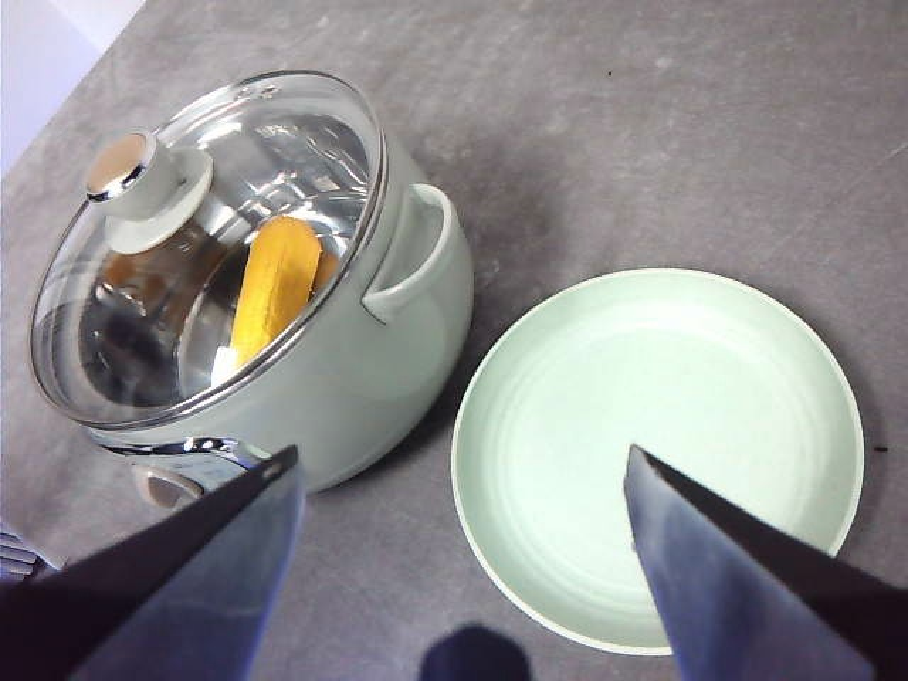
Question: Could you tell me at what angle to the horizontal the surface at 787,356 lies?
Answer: Roughly 42°.

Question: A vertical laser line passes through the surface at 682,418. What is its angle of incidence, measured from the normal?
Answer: Roughly 1°.

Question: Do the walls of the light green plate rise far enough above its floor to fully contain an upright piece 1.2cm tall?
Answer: Yes.

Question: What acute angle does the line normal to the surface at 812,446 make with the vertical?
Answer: Roughly 29°.

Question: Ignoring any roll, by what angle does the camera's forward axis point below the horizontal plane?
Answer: Roughly 51°.

